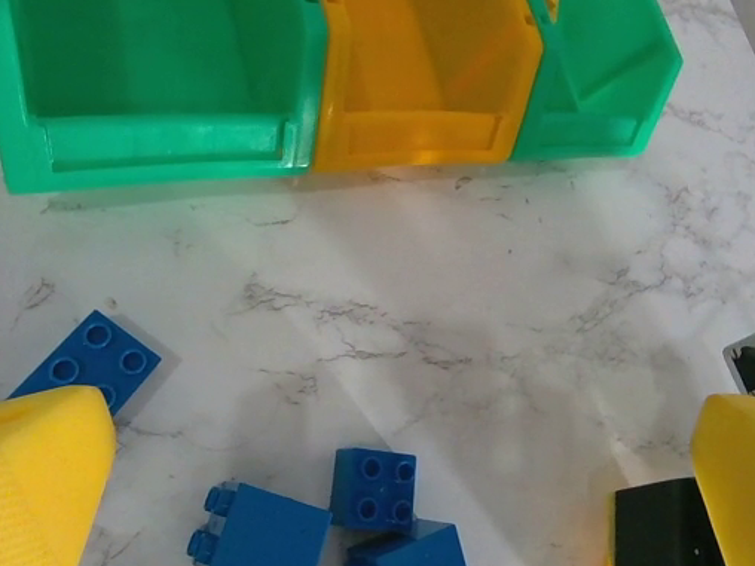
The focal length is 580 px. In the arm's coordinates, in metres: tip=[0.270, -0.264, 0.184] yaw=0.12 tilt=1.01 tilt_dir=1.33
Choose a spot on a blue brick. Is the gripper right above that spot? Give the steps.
Blue brick: pixel (373, 482)
Going straight down, the gripper lands at: (200, 456)
Offset right in the picture ≈ 0.069 m
Offset up in the picture ≈ -0.008 m
Picture right, in the arm's axes = (cos(yaw), sin(yaw)) = (cos(0.12), sin(0.12)) = (0.993, 0.120)
Picture up, in the arm's axes = (-sin(yaw), cos(yaw)) = (-0.120, 0.993)
Move = offset right × picture right + offset up × picture up = 0.069 × (0.993, 0.120) + (-0.008) × (-0.120, 0.993) = (0.069, 0.000) m
Target = tip + move = (0.270, -0.264) + (0.069, 0.000) = (0.339, -0.264) m
Length of the move = √(0.069² + 0.000²) = 0.069 m
Lined up (within 0.02 m)? 0.069 ≥ 0.02, so no
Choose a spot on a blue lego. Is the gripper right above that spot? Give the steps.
Blue lego: pixel (98, 355)
Going straight down, the gripper lands at: (200, 456)
Offset right in the picture ≈ -0.044 m
Offset up in the picture ≈ 0.034 m
Picture right, in the arm's axes = (cos(yaw), sin(yaw)) = (cos(0.12), sin(0.12)) = (0.993, 0.120)
Picture up, in the arm's axes = (-sin(yaw), cos(yaw)) = (-0.120, 0.993)
Move = offset right × picture right + offset up × picture up = -0.044 × (0.993, 0.120) + 0.034 × (-0.120, 0.993) = (-0.048, 0.028) m
Target = tip + move = (0.270, -0.264) + (-0.048, 0.028) = (0.222, -0.236) m
Length of the move = √((-0.048)² + 0.028²) = 0.056 m
Lined up (within 0.02 m)? 0.056 ≥ 0.02, so no
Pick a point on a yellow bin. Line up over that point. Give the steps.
Yellow bin: pixel (436, 49)
Going straight down, the gripper lands at: (200, 456)
Offset right in the picture ≈ 0.105 m
Offset up in the picture ≈ 0.239 m
Picture right, in the arm's axes = (cos(yaw), sin(yaw)) = (cos(0.12), sin(0.12)) = (0.993, 0.120)
Picture up, in the arm's axes = (-sin(yaw), cos(yaw)) = (-0.120, 0.993)
Move = offset right × picture right + offset up × picture up = 0.105 × (0.993, 0.120) + 0.239 × (-0.120, 0.993) = (0.076, 0.250) m
Target = tip + move = (0.270, -0.264) + (0.076, 0.250) = (0.346, -0.014) m
Length of the move = √(0.076² + 0.250²) = 0.261 m
Lined up before the move (within 0.02 m)? 0.261 ≥ 0.02, so no
